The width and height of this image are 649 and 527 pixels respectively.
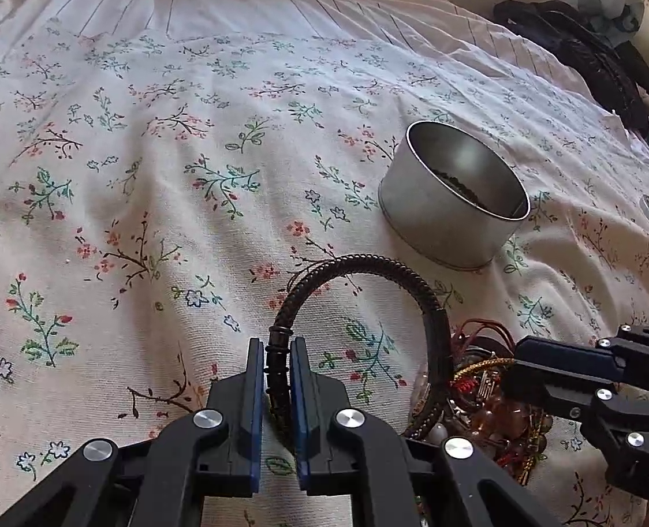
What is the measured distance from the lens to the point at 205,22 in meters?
0.458

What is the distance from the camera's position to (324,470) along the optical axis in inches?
2.70

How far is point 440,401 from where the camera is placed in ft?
0.409

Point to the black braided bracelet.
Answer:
[365, 271]

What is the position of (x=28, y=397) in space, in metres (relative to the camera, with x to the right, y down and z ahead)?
(-0.122, 0.059, 0.103)

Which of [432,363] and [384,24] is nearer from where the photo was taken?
[432,363]

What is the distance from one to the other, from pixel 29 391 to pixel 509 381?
0.668 feet

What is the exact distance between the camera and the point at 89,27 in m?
0.366

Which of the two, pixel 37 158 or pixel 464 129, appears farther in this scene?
pixel 464 129

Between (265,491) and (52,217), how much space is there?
183 millimetres

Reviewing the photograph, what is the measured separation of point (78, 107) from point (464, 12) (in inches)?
34.67

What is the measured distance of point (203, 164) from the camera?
206 mm

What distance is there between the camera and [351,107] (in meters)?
0.303

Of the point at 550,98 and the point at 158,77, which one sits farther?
the point at 550,98

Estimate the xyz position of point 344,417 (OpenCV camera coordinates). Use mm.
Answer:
(6, 38, 82)

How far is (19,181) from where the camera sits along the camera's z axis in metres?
0.152

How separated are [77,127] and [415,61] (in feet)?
1.439

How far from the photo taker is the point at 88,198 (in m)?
0.187
